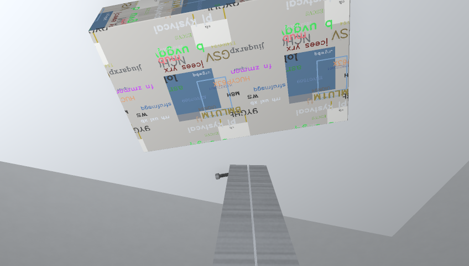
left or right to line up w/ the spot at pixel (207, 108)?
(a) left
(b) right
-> (a)
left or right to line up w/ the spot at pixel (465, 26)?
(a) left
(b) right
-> (b)
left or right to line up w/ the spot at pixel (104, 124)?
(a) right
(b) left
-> (b)
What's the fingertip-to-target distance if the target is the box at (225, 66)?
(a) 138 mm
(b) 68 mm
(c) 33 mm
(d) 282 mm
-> (d)
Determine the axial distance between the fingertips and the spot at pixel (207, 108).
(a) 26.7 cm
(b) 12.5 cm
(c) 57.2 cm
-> (a)
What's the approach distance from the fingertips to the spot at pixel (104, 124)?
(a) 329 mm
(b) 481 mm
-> (a)
